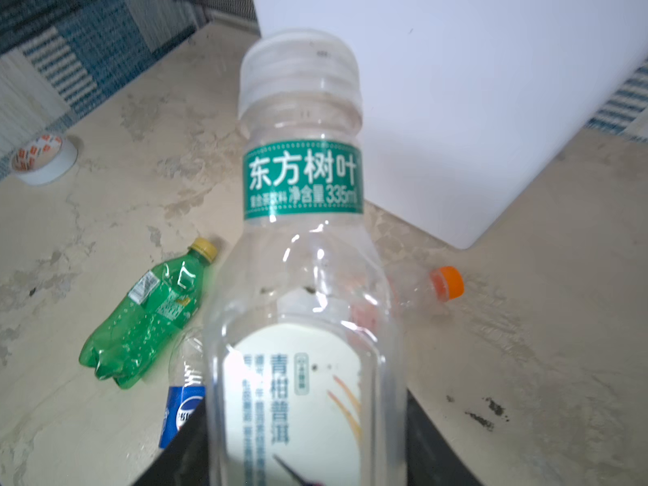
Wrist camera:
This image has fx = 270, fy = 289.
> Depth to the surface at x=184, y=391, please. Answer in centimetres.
22 cm
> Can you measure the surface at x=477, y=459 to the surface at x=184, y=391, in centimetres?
25 cm
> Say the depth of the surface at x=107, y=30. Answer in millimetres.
519 mm
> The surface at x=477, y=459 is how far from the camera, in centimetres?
24 cm
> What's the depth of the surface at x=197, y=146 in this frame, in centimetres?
43 cm
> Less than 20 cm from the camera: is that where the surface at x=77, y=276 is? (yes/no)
no
